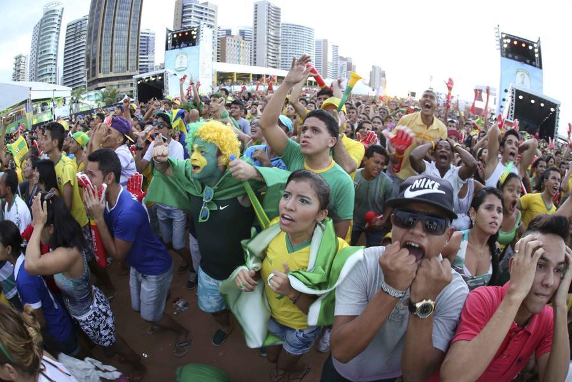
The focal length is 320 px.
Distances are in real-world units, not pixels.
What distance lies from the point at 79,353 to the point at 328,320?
2350 mm

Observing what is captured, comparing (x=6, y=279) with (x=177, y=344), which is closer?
(x=6, y=279)

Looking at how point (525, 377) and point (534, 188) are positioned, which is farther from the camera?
point (534, 188)

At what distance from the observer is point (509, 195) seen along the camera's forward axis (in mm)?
3115

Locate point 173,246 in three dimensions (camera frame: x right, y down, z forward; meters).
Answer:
(-1.51, 0.74, 4.33)

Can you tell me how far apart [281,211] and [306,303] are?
1.87 feet

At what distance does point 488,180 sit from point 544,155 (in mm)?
6201

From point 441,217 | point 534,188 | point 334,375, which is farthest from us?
point 534,188

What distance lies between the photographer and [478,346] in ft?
4.24

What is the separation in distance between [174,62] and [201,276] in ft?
86.7

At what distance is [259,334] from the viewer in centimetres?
223

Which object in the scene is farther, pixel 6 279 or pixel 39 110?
pixel 39 110

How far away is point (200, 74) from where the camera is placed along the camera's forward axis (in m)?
25.2

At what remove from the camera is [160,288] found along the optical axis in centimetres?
300

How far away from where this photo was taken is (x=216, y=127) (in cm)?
269

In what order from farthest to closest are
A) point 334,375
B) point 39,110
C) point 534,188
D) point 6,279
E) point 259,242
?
point 39,110
point 534,188
point 6,279
point 259,242
point 334,375

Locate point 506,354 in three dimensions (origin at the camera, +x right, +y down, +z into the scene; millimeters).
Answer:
(1049, 775, 1530)

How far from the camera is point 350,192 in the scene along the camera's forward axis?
106 inches

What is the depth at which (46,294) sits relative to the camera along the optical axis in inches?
99.2

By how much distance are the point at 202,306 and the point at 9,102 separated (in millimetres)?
42534

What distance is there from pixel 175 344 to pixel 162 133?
3.18 metres

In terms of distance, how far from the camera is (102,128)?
4195mm

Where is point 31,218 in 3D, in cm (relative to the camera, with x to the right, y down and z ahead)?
(-277, 29, 351)
